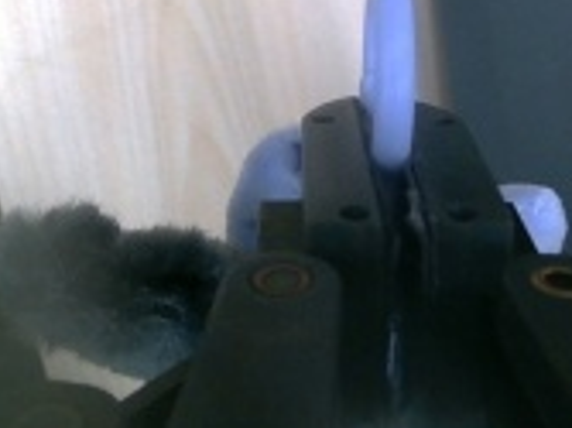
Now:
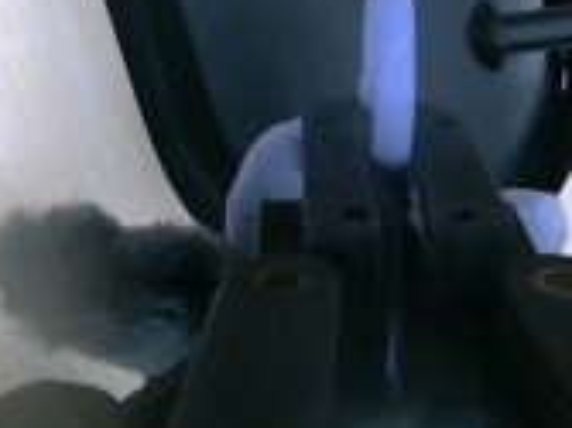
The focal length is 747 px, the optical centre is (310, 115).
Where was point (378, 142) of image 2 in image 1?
on the gripper
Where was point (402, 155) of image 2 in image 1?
on the gripper
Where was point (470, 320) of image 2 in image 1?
on the gripper
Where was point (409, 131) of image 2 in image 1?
on the gripper
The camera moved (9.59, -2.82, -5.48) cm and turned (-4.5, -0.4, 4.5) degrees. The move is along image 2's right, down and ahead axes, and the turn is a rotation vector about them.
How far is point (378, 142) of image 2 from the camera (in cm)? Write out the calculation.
Match in image 1: it moves with the camera, so can't triangulate
Estimated depth ≈ 10.1 cm
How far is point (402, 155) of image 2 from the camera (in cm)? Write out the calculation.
Match in image 1: it moves with the camera, so can't triangulate
Estimated depth ≈ 10.0 cm
